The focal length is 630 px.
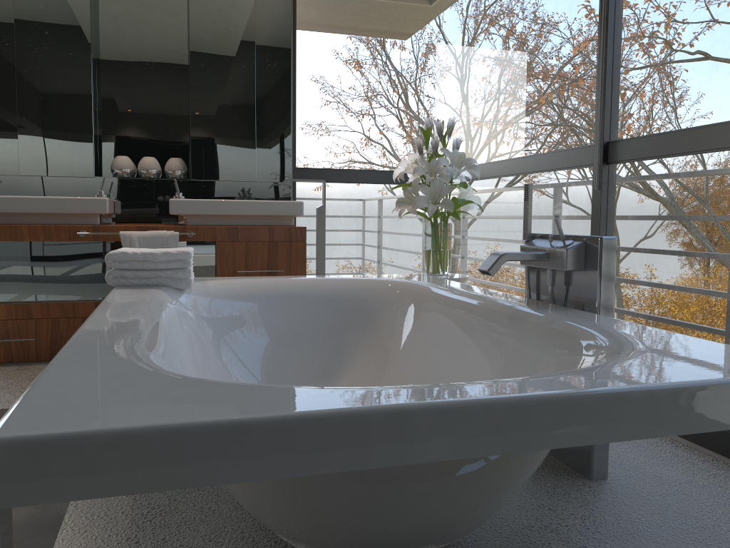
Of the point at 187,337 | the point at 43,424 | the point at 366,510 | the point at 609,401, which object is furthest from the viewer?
the point at 187,337

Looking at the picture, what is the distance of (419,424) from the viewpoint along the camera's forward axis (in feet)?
2.86

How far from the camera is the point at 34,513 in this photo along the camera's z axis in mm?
1616

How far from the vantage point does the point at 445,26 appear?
21.5ft

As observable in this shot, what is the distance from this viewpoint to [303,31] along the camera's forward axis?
21.8 ft

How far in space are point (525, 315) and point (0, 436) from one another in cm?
139

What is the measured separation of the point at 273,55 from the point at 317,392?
3422mm

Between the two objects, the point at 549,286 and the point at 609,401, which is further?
the point at 549,286

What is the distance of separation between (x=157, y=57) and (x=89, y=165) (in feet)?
2.74

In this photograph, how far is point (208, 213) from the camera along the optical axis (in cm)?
353

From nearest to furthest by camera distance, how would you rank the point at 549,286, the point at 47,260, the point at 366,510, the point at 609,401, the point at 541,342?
1. the point at 609,401
2. the point at 366,510
3. the point at 541,342
4. the point at 549,286
5. the point at 47,260

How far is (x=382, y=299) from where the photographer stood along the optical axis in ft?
8.52

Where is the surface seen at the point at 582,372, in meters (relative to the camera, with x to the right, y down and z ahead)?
(0.37, 0.18, 1.07)

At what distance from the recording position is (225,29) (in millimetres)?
3845

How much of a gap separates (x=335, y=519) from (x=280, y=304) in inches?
58.3

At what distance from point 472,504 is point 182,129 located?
342 centimetres

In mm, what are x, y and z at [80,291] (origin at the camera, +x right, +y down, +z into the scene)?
(-1509, 126, 3358)

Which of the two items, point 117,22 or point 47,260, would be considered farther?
point 117,22

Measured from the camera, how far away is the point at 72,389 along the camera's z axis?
932 mm

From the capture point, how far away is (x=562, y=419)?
3.08 ft

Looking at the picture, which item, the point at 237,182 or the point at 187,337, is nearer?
the point at 187,337

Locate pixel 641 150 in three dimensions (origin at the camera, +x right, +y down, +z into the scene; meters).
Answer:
(1.05, -0.45, 2.40)

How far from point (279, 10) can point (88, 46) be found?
3.77 ft
